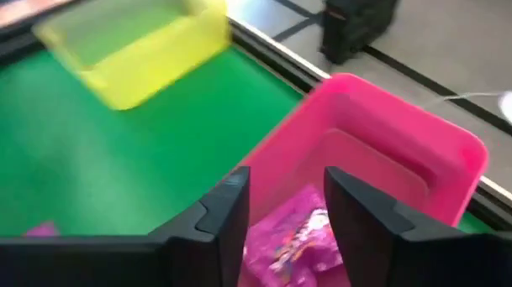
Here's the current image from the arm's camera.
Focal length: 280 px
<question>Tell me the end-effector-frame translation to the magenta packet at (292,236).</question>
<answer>right 0.7 centimeters; down 8.6 centimeters; forward 6.9 centimeters</answer>
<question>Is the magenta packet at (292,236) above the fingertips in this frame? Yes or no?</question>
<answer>no</answer>
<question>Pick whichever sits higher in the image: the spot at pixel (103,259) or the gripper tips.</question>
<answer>the gripper tips</answer>
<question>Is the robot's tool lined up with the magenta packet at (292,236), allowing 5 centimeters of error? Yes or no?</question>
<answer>no</answer>
